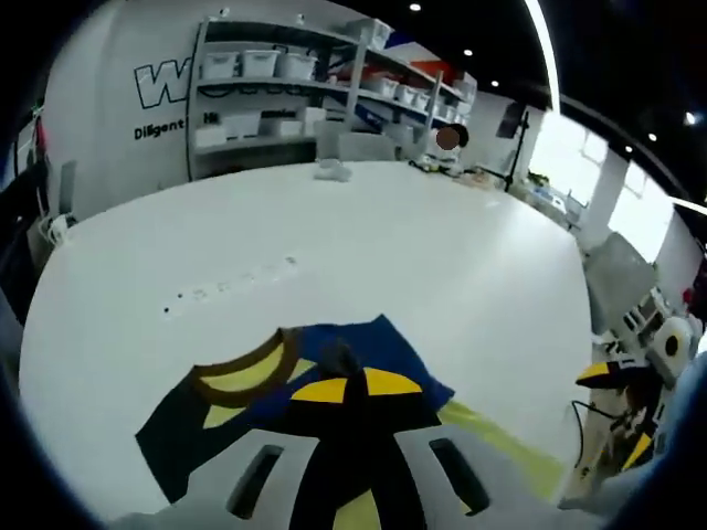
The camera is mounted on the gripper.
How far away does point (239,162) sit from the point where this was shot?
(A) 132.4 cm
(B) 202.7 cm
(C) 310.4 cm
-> B
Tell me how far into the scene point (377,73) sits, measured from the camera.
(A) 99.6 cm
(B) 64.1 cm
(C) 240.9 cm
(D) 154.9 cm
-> C
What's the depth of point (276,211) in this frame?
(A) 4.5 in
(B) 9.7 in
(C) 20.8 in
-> C
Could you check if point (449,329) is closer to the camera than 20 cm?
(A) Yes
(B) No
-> B
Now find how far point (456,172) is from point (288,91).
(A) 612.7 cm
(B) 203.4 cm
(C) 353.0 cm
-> B
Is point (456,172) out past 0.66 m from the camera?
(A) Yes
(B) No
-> A
